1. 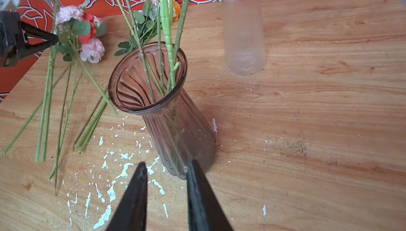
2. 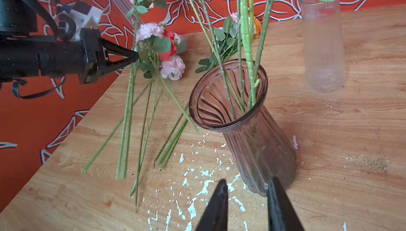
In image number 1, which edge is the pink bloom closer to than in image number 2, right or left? Left.
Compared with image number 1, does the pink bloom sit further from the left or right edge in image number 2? Left.
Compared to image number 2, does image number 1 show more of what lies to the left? No.
